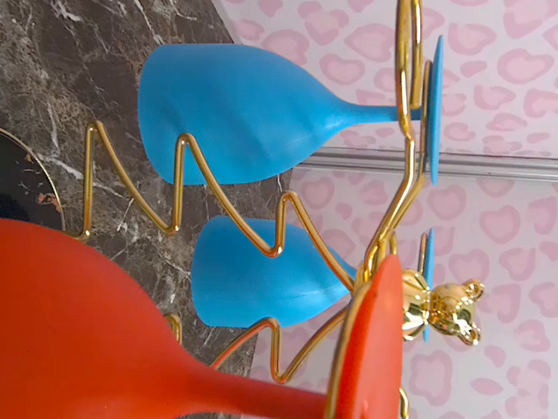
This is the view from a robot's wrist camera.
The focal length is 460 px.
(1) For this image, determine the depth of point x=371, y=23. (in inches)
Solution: 25.2 inches.
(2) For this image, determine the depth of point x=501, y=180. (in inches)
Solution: 34.0 inches.
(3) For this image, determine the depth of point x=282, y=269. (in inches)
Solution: 12.8 inches.
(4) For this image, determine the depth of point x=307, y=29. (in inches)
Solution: 26.7 inches.
